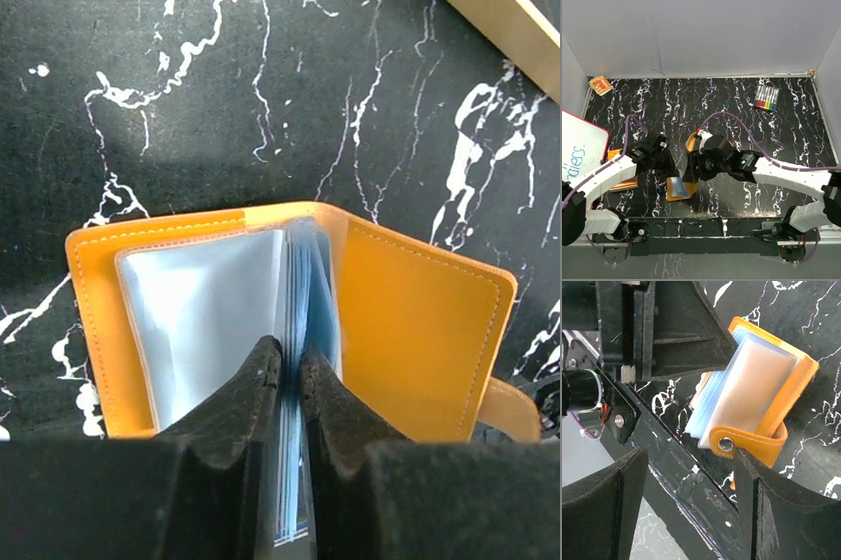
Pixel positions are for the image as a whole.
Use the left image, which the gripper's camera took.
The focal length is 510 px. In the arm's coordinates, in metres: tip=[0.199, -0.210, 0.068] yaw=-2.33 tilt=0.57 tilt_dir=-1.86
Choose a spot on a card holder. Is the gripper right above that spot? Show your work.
Card holder: at (419, 315)
Where the gripper would land: (249, 295)
Error right in the picture ≈ 0.047 m
Error up in the picture ≈ -0.005 m
Picture right, in the arm's axes = (cos(yaw), sin(yaw)) = (cos(-2.33), sin(-2.33)) = (-0.688, -0.725)
Picture up, in the arm's axes = (-sin(yaw), cos(yaw)) = (0.725, -0.688)
Move = error right · picture right + error up · picture up = 0.047 · (-0.688, -0.725) + (-0.005) · (0.725, -0.688) = (-0.036, -0.031) m
New position = tip + move = (0.199, -0.210) + (-0.036, -0.031) = (0.163, -0.241) m
Distance to move = √((-0.036)² + (-0.031)²) = 0.048 m
Lined up (within 0.02 m)? 0.048 ≥ 0.02, so no
